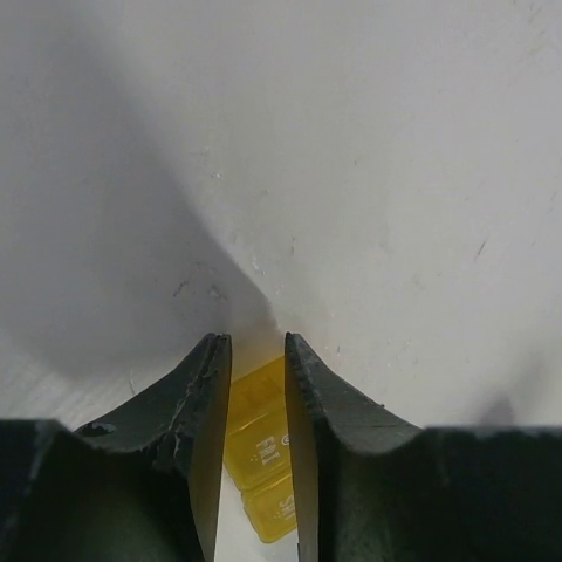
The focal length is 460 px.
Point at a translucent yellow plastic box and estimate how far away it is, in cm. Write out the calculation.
Pixel: (256, 444)
Endpoints: (251, 374), (264, 541)
Span in the image = sqrt((264 - 251)^2 + (541 - 374)^2) = 168 px
Actual span: about 5.9 cm
Distance = focal length * actual span / span in the image = 460 * 5.9 / 168 = 16.2 cm
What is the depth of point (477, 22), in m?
0.154
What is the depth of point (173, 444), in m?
0.063
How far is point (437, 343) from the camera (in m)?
0.202
